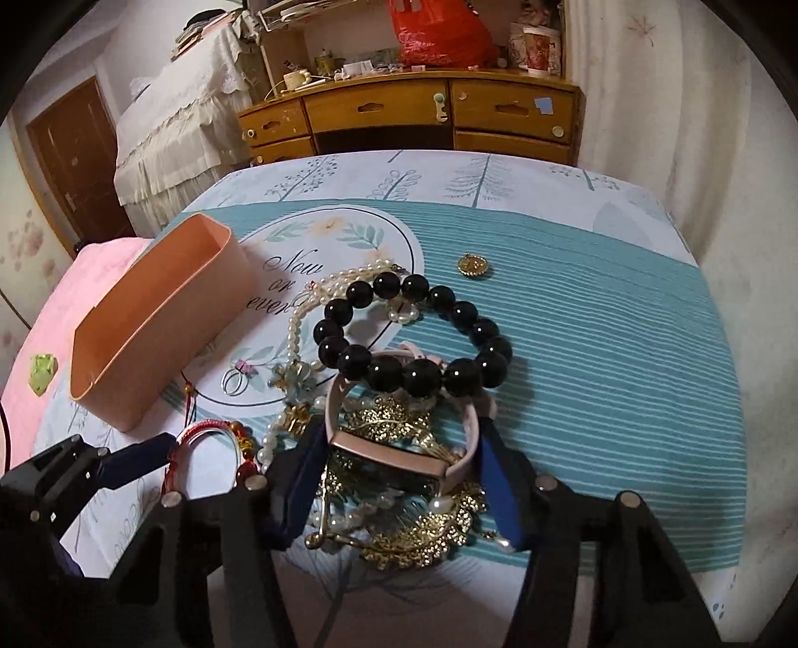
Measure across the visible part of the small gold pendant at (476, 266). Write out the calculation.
Physical span ≈ 2.0 cm
Edge pixels: (457, 262), (489, 270)
Apparent span = √((489 − 457)² + (270 − 262)²) = 33 px
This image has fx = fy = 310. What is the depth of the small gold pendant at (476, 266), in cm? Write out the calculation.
Depth = focal length × physical span ÷ apparent span = 310 × 2.0 ÷ 33 = 18.8 cm
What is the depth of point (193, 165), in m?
0.95
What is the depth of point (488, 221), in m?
0.21
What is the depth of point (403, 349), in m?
0.14
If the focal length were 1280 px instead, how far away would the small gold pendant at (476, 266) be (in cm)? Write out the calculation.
Depth = focal length × physical span ÷ apparent span = 1280 × 2.0 ÷ 33 = 77.6 cm
